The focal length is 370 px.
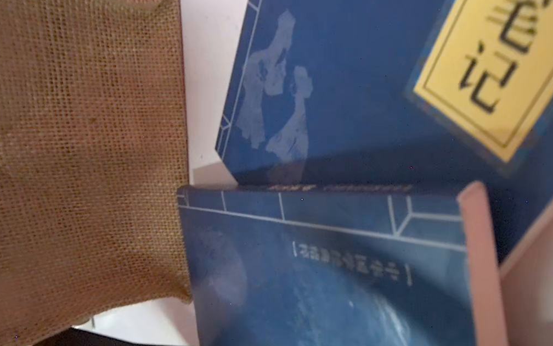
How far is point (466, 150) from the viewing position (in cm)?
8.5

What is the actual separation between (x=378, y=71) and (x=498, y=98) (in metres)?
0.037

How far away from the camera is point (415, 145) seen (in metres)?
0.098

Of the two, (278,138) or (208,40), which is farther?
(208,40)

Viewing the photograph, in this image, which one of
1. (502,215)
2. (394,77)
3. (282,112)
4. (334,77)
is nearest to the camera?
(502,215)

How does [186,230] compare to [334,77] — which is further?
[186,230]

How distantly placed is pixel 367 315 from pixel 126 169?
0.174 m

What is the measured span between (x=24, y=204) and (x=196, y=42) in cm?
11.8

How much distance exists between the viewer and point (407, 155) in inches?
3.93

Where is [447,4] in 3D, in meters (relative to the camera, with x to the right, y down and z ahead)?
(0.043, -0.039, 0.085)

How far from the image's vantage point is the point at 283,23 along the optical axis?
0.463 ft

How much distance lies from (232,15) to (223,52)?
1.9cm

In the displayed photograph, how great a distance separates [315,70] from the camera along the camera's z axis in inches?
5.07

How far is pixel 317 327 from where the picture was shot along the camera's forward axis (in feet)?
0.407

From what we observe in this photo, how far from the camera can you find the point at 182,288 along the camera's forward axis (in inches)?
10.04

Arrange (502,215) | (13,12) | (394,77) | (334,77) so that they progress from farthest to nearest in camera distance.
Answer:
(13,12) → (334,77) → (394,77) → (502,215)

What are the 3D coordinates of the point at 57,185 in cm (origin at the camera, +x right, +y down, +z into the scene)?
(-11.4, 0.6, 21.8)

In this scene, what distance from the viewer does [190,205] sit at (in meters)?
0.213

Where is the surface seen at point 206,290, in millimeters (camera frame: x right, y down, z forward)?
(-37, 61, 214)

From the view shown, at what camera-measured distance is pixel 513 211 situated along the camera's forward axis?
78mm

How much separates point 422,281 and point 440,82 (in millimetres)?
47

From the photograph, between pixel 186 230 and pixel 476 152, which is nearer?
pixel 476 152

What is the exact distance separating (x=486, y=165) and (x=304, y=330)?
0.272ft
